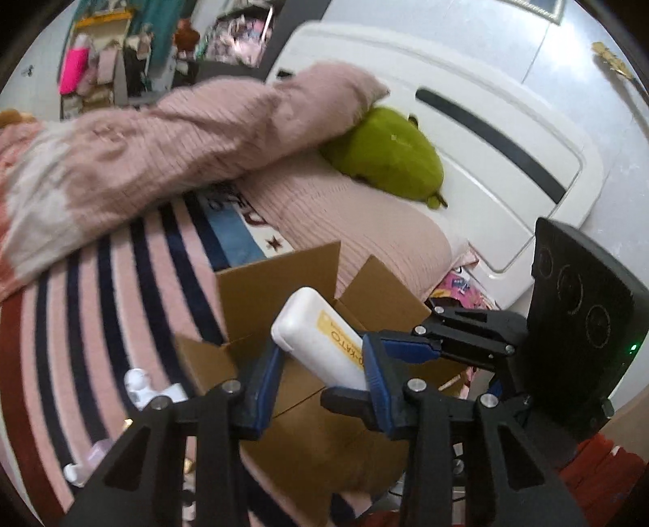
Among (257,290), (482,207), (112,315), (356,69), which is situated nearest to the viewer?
(257,290)

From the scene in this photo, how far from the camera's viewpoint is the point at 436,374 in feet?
0.631

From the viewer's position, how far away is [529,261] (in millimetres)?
481

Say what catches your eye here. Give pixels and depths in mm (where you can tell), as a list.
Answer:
- open cardboard box [280,284]: 216 mm
- striped blanket [81,304]

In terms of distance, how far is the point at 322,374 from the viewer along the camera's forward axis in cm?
10.4

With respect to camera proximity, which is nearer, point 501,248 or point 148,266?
point 148,266

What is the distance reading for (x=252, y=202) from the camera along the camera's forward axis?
0.507 metres

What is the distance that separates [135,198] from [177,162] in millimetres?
92

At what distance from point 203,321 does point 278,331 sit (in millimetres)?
264

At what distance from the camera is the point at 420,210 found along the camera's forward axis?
55.6 cm

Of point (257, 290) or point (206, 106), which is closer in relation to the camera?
point (257, 290)

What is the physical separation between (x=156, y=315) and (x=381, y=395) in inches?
12.81

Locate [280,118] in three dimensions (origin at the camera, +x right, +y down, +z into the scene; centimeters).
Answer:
(-8.8, -31.4, 42.4)

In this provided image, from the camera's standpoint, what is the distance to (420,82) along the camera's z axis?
0.566 meters

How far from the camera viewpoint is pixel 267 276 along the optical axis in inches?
7.98

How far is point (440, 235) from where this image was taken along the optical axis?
0.501m

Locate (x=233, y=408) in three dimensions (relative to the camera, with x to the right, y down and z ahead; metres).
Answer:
(-0.029, 0.044, 0.069)
